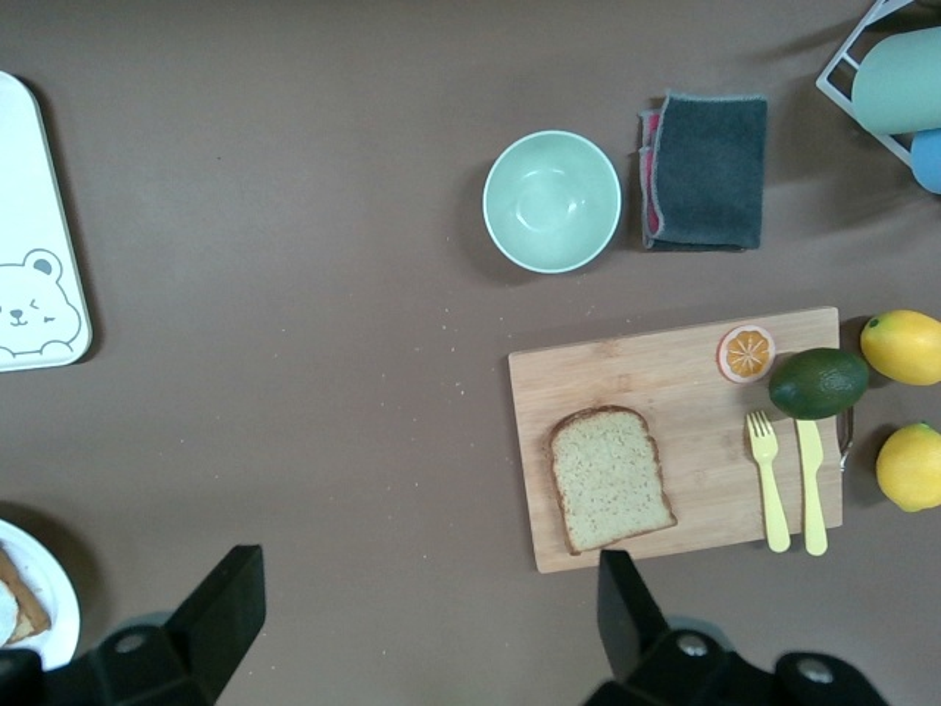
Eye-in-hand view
The gripper should line up with the blue bowl at (550, 190); which way should it move sideways?
right

is the bread slice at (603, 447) to the right of the robot's gripper?
yes

Would moving the gripper ahead by 25 inches carry its fingertips past the blue bowl at (550, 190)?
yes

Tell me whether the bread slice needs to go down or up in the image to reach the blue bowl at (550, 190).
up

